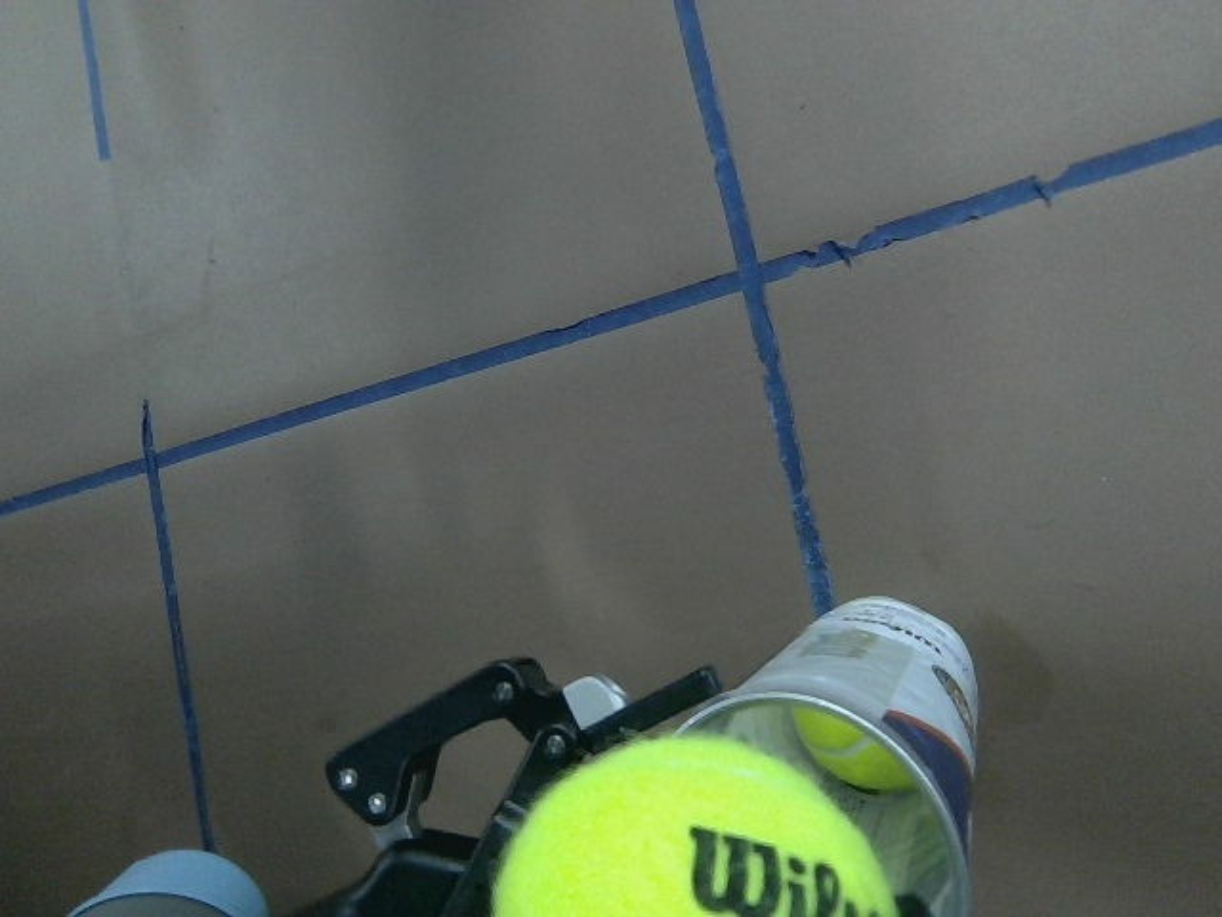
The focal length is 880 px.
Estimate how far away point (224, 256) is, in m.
0.545
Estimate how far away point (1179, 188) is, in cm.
35.2
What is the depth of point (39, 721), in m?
0.605
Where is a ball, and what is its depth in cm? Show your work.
Position in the image: (680, 826)
Endpoints: (522, 826), (854, 826)
Span in the image = 854 - 522 = 332 px
True span ~ 5.4 cm
Depth = focal length * true span / span in the image = 880 * 5.4 / 332 = 14.3 cm
